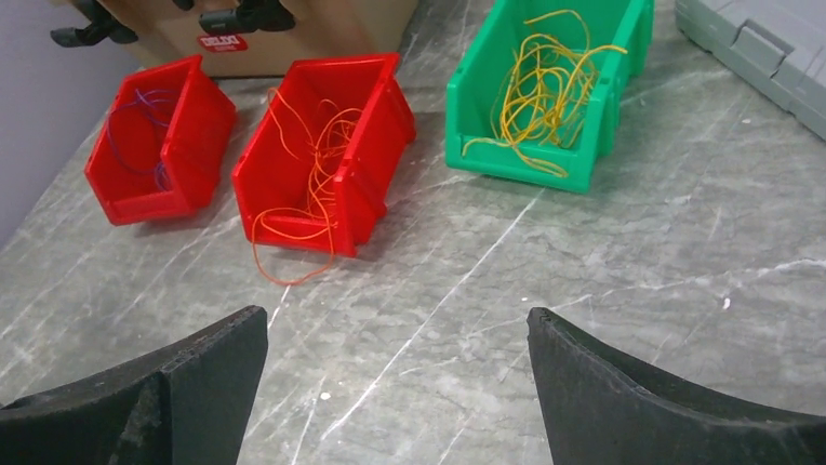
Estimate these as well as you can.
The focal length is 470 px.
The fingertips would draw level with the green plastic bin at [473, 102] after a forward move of 26.6 centimetres.
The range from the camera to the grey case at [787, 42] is 32.0 centimetres.
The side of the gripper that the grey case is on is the right.
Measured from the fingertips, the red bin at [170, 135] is 43.5 centimetres away.
